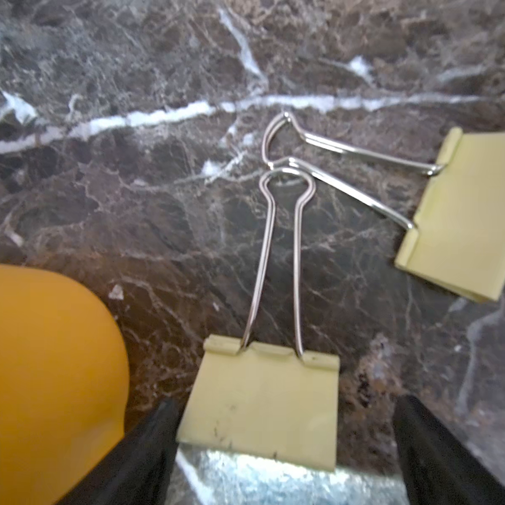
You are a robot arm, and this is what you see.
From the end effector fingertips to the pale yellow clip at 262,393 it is 1.0 cm.
